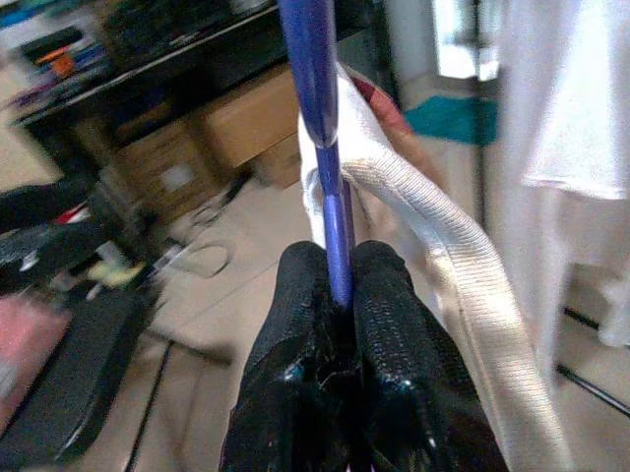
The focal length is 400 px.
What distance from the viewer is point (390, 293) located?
7.2cm

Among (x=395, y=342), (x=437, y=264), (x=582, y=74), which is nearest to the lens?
(x=395, y=342)

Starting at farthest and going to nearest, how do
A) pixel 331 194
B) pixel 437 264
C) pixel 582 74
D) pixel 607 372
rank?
pixel 607 372 → pixel 582 74 → pixel 437 264 → pixel 331 194

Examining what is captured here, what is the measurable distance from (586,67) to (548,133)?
73 millimetres

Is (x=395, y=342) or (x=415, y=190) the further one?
(x=415, y=190)

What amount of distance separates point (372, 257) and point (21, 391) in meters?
0.974

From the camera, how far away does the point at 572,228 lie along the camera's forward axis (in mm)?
579

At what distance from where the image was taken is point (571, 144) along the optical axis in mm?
454

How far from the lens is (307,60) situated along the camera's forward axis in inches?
2.50

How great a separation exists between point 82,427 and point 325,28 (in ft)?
2.782

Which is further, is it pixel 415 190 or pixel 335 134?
pixel 415 190

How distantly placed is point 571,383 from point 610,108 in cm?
62.5

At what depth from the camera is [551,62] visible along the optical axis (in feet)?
1.425

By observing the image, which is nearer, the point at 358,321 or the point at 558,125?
the point at 358,321

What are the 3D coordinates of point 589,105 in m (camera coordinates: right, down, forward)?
(0.304, -0.137, 0.444)

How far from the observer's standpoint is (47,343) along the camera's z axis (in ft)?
2.836

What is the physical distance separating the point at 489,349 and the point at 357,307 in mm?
57

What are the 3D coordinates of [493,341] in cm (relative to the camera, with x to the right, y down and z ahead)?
(4.8, 3.0, 10.8)

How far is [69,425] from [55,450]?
0.149 ft

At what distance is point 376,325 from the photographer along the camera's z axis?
64 mm

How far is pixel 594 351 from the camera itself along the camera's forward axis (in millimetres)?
860

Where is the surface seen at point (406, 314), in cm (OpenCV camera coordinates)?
(1.5, 1.4, 6.7)

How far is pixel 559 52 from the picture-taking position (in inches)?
16.98
